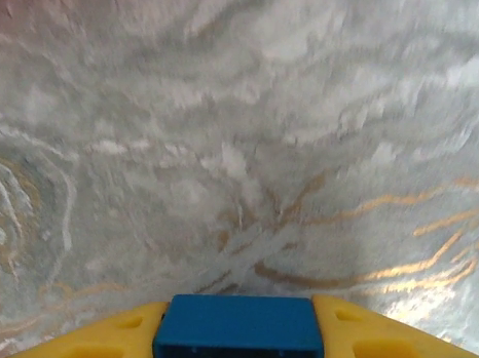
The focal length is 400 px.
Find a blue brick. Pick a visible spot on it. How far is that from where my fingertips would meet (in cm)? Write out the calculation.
Where the fingertips would meet: pixel (237, 322), depth ≈ 9.3 cm
Blue brick: pixel (238, 354), depth ≈ 7.2 cm
Ahead = object depth - fingertip depth = 7.2 - 9.3 = -2.1 cm
Right of the fingertips ≈ 0.0 cm
Down from the fingertips ≈ -0.2 cm
Straight-line distance = sqrt(ahead^2 + right^2 + down^2) = sqrt((-2.1)^2 + 0.0^2 + (-0.2)^2) = 2.1 cm
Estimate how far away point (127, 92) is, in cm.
10.0
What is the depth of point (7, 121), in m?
0.10
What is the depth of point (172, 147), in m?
0.10
